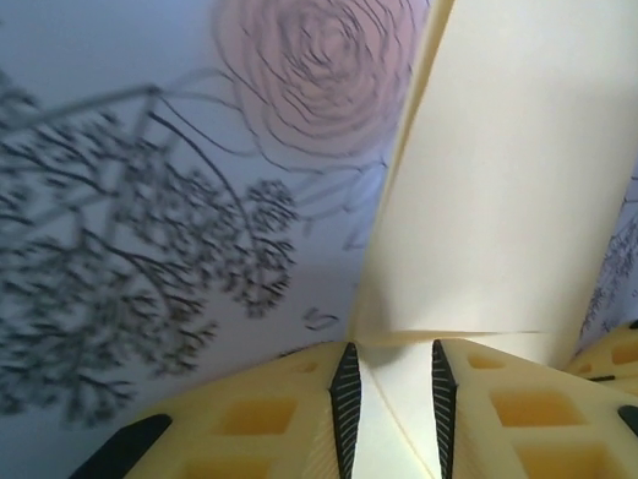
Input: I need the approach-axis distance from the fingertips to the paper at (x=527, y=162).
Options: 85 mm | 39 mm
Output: 39 mm
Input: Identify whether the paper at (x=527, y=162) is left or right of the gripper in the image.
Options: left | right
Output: right
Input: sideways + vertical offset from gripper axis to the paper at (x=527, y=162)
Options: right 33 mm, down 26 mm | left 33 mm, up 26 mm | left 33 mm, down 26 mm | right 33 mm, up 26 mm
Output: right 33 mm, up 26 mm
